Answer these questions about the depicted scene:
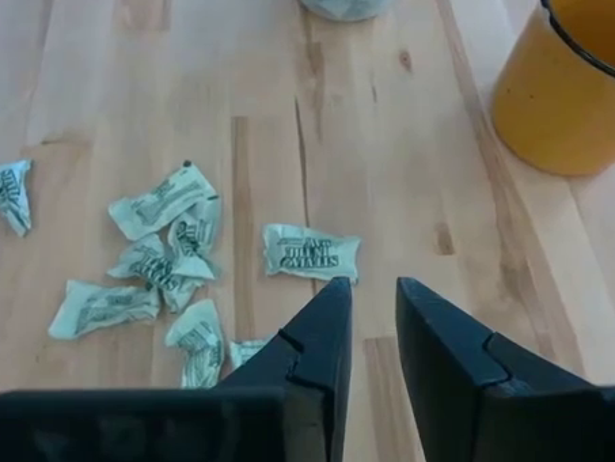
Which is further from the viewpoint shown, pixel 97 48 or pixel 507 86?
pixel 97 48

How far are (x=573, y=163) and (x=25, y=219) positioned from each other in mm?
329

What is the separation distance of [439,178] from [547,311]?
10.3 cm

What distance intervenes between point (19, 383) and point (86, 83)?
0.637 ft

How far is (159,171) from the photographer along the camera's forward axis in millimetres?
284

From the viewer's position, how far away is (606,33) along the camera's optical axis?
0.268 meters

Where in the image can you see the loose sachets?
(154, 256)

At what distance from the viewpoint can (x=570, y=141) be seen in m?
0.248

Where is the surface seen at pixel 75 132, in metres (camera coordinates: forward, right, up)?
(0.296, -0.149, 0.064)

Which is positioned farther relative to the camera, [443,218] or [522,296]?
[443,218]

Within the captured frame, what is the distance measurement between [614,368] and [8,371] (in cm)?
32.3

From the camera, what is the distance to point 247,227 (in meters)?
0.269

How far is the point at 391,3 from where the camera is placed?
331 millimetres

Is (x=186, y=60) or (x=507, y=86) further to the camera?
(x=186, y=60)

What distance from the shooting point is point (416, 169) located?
285 millimetres

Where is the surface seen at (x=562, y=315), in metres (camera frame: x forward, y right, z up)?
(0.245, 0.148, -0.049)

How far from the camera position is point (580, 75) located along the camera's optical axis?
21.0cm

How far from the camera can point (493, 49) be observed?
1.068 feet
